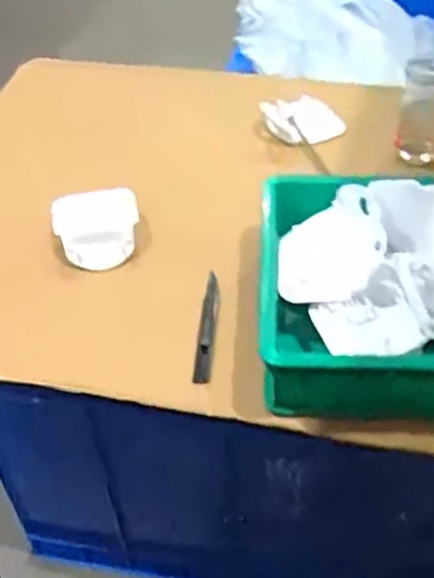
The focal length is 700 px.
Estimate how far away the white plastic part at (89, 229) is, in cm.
80.3
